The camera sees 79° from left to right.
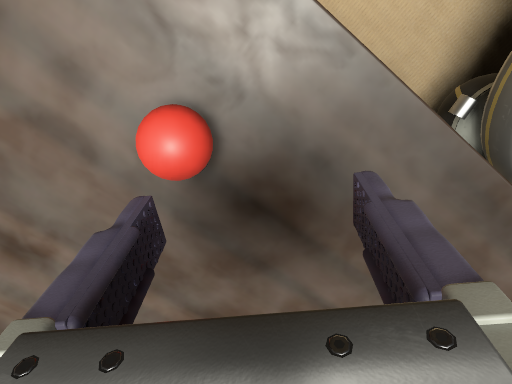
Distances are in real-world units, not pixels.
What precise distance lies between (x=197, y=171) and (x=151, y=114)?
0.128ft

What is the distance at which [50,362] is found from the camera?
2.43 inches

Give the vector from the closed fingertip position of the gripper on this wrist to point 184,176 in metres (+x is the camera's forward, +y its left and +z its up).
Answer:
(0.023, 0.039, 0.017)

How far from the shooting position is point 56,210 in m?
0.229

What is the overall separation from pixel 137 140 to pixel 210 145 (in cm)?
3.9

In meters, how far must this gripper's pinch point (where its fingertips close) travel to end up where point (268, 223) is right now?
0.080

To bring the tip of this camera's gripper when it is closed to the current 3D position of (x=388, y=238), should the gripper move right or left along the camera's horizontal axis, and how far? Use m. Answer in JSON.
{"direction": "right", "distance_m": 0.043}

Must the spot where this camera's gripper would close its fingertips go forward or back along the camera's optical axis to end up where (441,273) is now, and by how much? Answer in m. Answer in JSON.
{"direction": "back", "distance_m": 0.073}

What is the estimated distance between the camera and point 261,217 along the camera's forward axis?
229mm

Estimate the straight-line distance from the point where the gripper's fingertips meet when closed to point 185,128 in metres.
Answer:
0.056

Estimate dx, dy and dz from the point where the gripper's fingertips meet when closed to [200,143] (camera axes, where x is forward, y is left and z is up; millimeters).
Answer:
(16, 29, 35)

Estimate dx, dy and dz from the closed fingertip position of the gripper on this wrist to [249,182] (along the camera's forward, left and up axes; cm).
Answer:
(6.3, 0.4, 1.5)

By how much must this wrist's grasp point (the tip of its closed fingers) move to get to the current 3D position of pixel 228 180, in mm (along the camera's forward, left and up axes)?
(62, 18, 16)

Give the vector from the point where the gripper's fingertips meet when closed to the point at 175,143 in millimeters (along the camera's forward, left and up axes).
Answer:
(9, 41, 33)

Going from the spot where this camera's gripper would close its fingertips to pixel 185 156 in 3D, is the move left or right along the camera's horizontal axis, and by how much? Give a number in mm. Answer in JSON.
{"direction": "left", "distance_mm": 36}

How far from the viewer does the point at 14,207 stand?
0.228 m

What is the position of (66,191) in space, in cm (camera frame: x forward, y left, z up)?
(22.1, 13.4, 0.0)

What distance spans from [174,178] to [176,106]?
0.130 feet

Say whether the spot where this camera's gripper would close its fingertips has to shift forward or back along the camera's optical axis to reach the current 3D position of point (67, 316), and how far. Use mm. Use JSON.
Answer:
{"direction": "back", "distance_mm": 67}

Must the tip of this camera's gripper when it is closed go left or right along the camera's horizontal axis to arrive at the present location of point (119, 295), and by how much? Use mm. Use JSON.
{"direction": "left", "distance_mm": 48}
